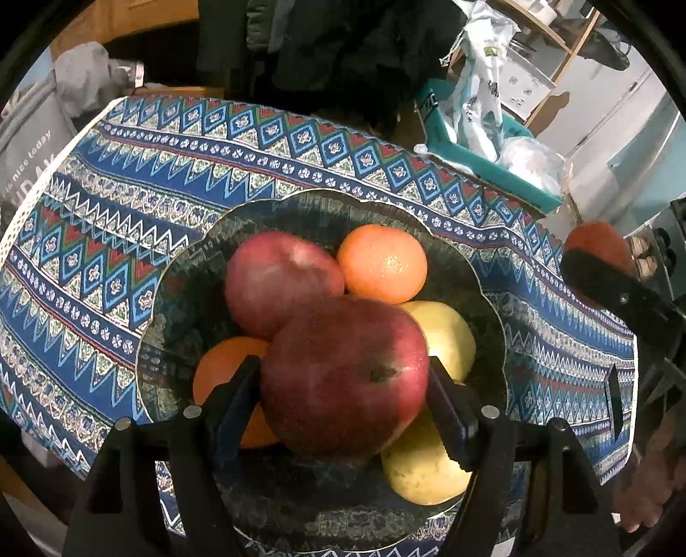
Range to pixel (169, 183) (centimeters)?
20.0 cm

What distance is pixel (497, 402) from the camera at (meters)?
0.150 m

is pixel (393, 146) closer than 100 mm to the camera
no

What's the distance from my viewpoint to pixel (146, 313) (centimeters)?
16.5 cm

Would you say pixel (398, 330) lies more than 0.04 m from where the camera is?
yes

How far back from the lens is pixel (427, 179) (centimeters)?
25.9 cm

